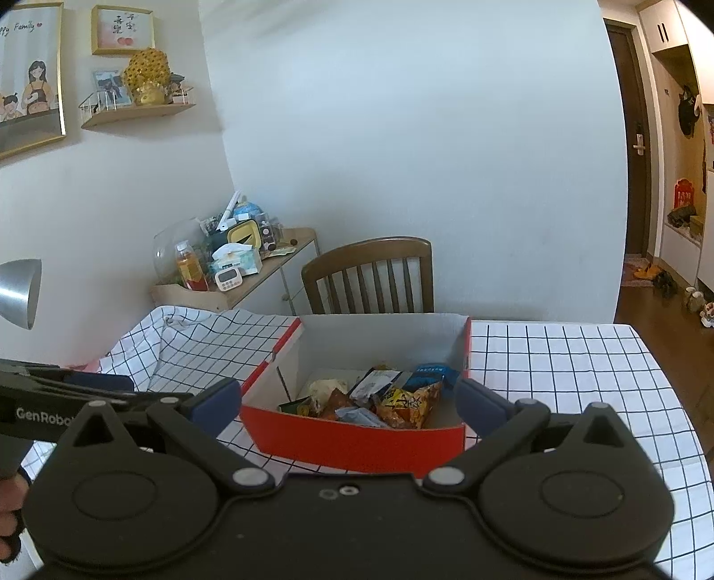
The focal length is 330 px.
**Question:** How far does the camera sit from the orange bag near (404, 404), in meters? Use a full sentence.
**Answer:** Seen from the camera, the orange bag near (404, 404) lies at a depth of 0.396 m.

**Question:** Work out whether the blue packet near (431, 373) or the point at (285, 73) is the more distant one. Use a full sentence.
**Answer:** In this photo, of the blue packet near (431, 373) and the point at (285, 73), the more distant one is the point at (285, 73).

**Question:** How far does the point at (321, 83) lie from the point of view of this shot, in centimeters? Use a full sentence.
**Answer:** The camera is separated from the point at (321, 83) by 105.1 cm.

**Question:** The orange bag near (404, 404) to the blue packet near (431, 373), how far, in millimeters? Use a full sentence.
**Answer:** A string stretched from the orange bag near (404, 404) to the blue packet near (431, 373) would measure 87 mm.

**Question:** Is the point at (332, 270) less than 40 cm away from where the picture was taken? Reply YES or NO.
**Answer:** NO

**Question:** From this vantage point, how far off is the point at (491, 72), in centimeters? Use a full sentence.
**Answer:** The point at (491, 72) appears at a camera distance of 84.7 cm.

